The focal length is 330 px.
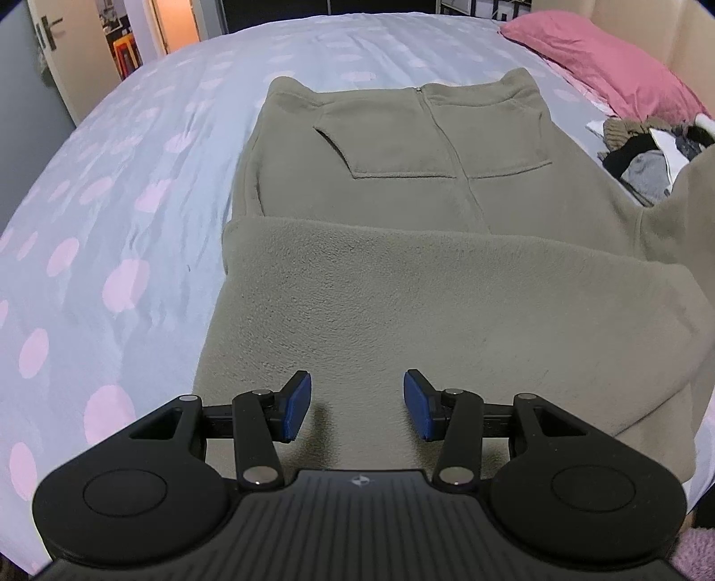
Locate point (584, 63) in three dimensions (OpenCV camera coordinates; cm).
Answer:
(61.3, -64.8, 58.0)

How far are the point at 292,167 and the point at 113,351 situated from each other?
0.27m

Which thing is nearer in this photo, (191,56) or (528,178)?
(528,178)

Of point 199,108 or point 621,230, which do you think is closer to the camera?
point 621,230

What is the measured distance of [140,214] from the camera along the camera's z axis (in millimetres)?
354

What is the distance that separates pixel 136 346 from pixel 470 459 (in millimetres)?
305

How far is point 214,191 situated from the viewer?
366mm

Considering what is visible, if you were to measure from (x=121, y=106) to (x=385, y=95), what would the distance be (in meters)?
0.74

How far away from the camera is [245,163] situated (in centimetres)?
34.3

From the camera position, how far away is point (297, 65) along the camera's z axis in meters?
0.60

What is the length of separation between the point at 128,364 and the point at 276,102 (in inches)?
14.78

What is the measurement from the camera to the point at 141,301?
0.29 metres

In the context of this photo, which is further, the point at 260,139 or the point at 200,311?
the point at 260,139

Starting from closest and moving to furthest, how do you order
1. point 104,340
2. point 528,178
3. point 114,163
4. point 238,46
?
point 104,340 < point 528,178 < point 114,163 < point 238,46

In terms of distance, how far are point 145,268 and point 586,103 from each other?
0.91 meters

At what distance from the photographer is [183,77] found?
65.1 cm

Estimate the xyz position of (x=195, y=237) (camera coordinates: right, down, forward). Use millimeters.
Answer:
(-177, -67, 327)

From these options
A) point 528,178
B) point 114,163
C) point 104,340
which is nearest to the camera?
point 104,340

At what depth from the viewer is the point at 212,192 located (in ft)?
1.20

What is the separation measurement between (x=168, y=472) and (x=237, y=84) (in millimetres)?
736

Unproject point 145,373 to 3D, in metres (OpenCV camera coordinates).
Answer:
(-0.190, 0.065, 0.250)

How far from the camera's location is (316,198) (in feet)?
1.02

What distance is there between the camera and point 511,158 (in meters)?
0.35
